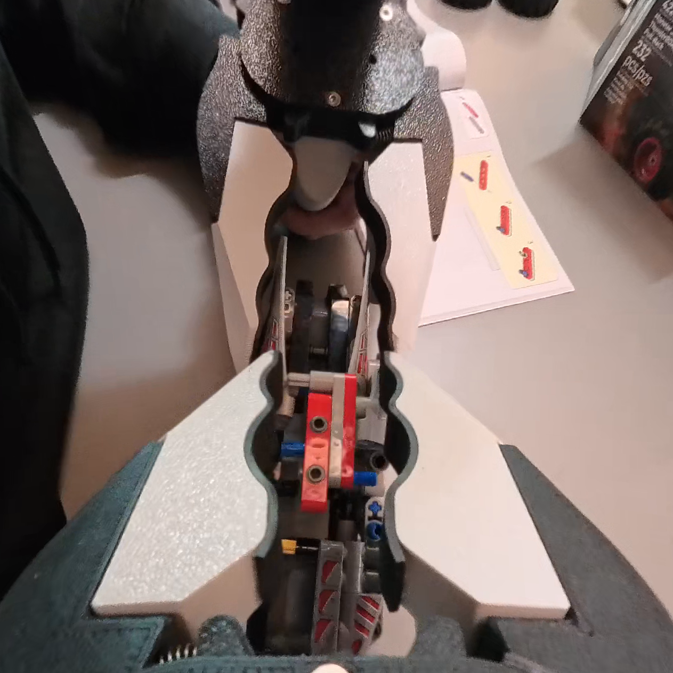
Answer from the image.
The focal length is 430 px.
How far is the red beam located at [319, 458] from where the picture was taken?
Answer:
about 13.5 cm
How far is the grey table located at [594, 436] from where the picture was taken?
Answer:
about 24.3 cm
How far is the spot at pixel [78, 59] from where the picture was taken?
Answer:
about 26.4 cm
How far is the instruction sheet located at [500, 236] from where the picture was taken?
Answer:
about 30.8 cm
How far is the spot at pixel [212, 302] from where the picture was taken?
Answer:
about 26.3 cm
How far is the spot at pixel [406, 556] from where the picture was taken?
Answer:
about 6.6 cm
